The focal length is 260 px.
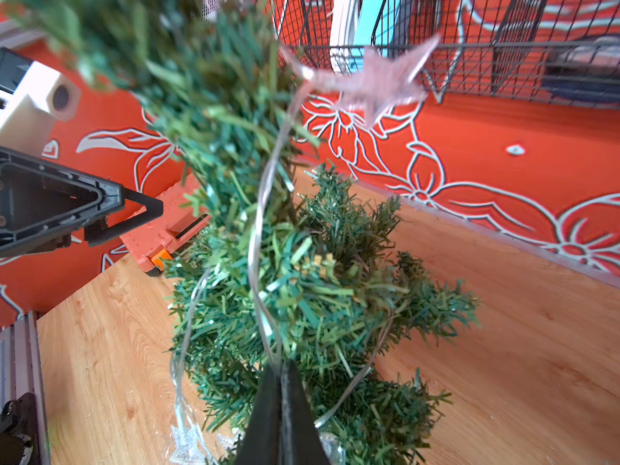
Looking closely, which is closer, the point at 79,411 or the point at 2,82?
the point at 2,82

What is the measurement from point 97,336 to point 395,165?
688mm

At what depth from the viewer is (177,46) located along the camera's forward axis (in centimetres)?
5.7

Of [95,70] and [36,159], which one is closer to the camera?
[95,70]

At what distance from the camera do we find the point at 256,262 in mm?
83

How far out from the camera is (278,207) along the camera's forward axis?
0.084 metres

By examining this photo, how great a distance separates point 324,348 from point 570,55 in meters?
0.319

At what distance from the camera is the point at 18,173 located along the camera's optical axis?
0.471ft

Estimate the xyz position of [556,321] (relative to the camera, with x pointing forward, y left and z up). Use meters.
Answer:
(0.391, -0.325, -0.111)

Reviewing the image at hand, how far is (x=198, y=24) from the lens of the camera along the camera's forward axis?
57mm

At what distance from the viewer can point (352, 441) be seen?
0.128 m

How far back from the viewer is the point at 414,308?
16.9 cm

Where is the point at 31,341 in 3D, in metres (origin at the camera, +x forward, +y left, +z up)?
(0.486, 0.584, -0.213)

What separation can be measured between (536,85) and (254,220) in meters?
0.328

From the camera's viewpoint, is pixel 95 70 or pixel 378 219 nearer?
pixel 95 70

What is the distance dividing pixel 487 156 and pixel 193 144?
19.98 inches

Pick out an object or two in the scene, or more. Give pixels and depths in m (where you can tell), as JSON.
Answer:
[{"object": "blurred star bulb", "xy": [372, 80]}, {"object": "lights", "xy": [259, 241], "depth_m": 0.081}]

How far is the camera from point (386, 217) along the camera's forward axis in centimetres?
21.1
